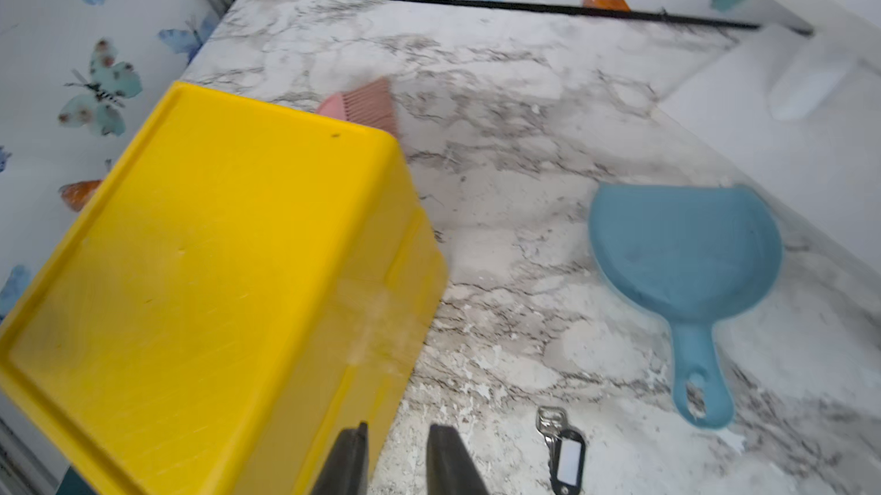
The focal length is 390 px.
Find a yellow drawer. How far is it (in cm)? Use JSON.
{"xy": [215, 327], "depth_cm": 19.4}
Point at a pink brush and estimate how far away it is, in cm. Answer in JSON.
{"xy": [366, 108], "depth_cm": 51.6}
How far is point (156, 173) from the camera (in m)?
0.250
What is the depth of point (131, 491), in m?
0.171
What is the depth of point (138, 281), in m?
0.220
